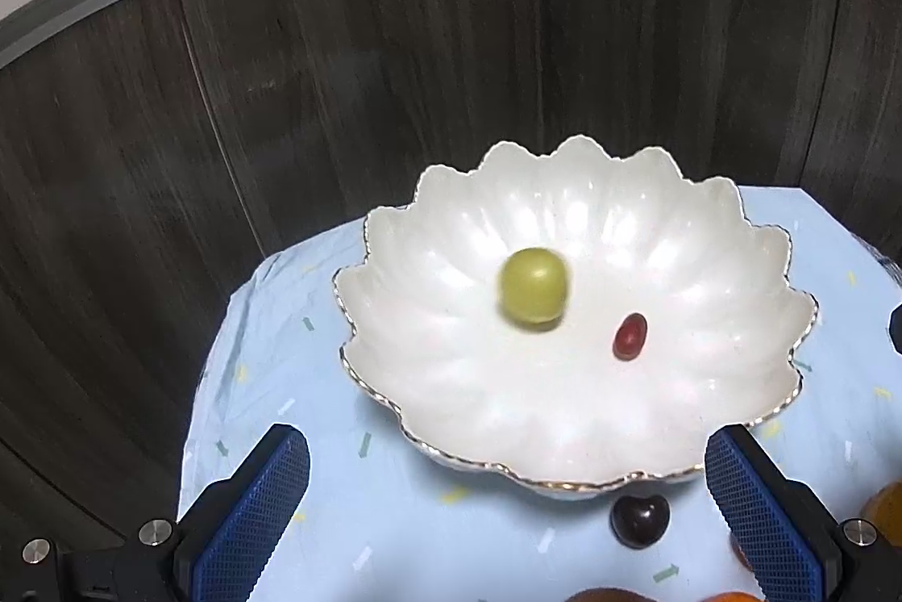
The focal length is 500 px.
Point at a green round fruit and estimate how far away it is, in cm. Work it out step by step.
Position in the image: (531, 287)
Edges: (531, 331), (536, 247)
Size in the image = sqrt((536 - 531)^2 + (331 - 247)^2) = 84 px
True size: about 5.6 cm
Depth = focal length * true size / size in the image = 500 * 5.6 / 84 = 33.3 cm
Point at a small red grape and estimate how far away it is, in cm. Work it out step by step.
Position in the image: (630, 336)
Edges: (621, 360), (640, 314)
Size in the image = sqrt((640 - 621)^2 + (360 - 314)^2) = 50 px
True size: about 3.1 cm
Depth = focal length * true size / size in the image = 500 * 3.1 / 50 = 31.0 cm
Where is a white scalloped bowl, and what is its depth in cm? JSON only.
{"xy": [715, 257], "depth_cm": 33.3}
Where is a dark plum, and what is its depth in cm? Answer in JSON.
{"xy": [640, 517], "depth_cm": 21.7}
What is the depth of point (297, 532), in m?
0.23
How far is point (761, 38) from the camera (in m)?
0.41
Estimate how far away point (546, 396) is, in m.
0.29
